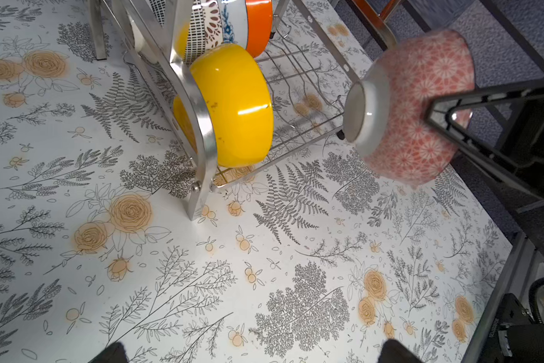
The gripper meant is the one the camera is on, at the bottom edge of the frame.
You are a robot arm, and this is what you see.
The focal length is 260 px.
L/R offset to the plain yellow bowl seen at x=232, y=103 from the tips?
Answer:
left: 0.6 inches
need to line up on the coral lattice-patterned bowl seen at x=413, y=107, how much each way
Answer:
right: 4.4 inches / up: 2.5 inches
How far ahead of the fingertips, in the direction they point, is the plain yellow bowl seen at x=232, y=103?
Answer:
6.5 inches
how far forward along the gripper's pointing direction is the coral lattice-patterned bowl seen at x=413, y=107 relative to the finger tips
Answer:
4.9 inches
